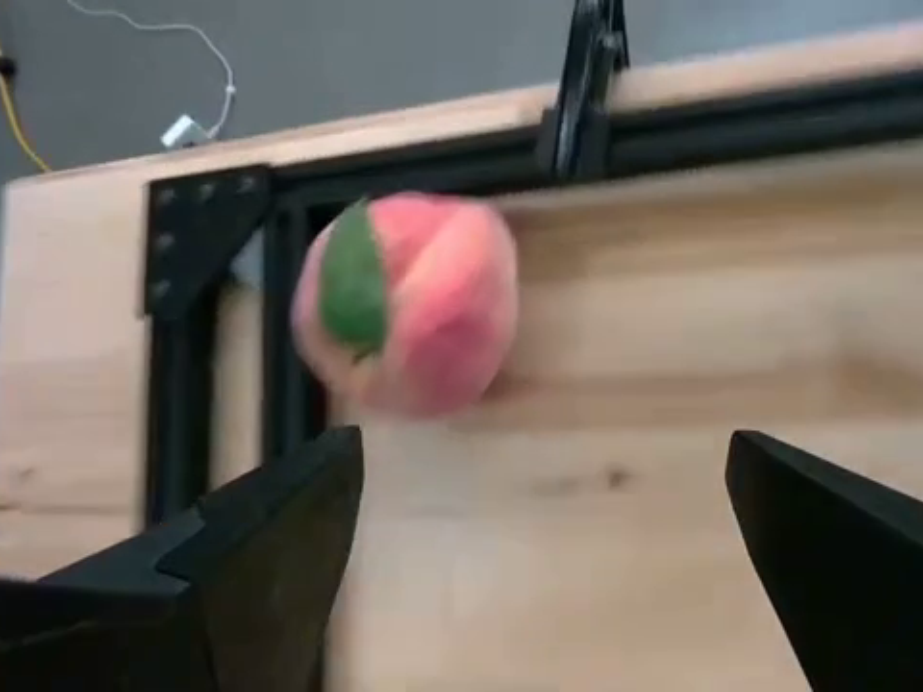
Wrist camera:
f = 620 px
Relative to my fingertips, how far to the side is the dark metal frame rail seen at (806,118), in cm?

10.1 centimeters right

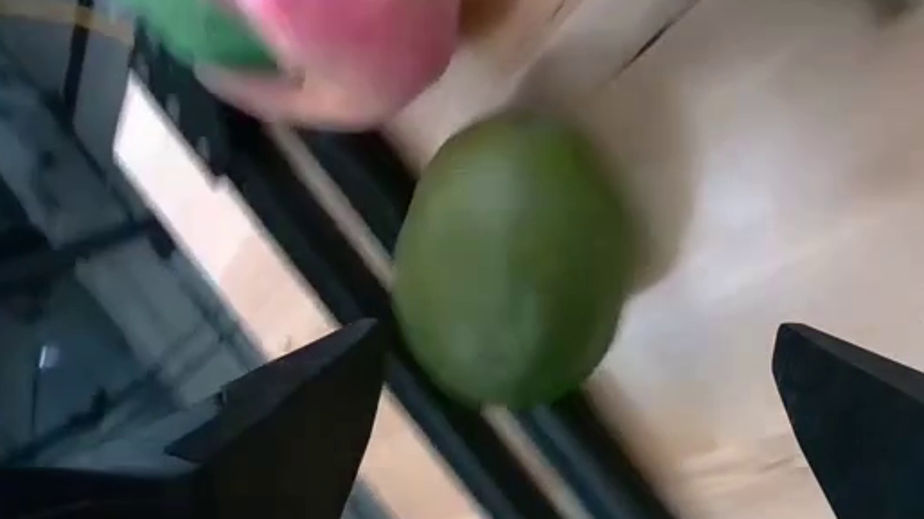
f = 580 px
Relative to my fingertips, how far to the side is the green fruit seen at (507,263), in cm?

1.8 centimeters left

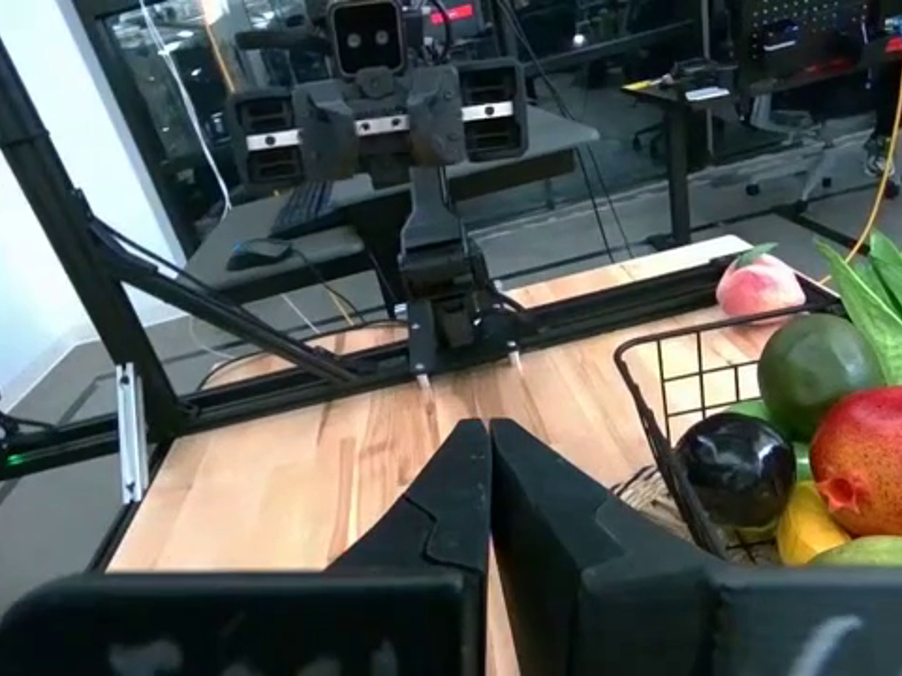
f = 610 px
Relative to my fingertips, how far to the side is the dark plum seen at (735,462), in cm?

14.6 centimeters right

